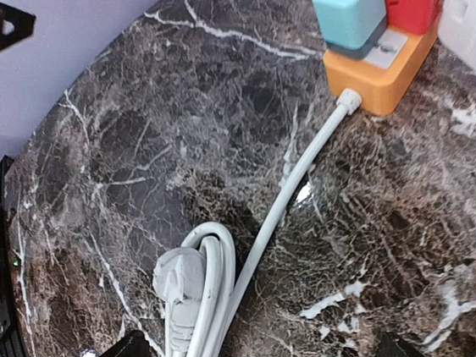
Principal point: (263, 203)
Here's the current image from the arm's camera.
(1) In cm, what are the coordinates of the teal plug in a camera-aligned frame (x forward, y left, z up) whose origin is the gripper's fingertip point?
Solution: (3.2, -4.6, 14.4)
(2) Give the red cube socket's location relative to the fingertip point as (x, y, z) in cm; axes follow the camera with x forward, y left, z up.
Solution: (3.8, -8.9, 16.3)
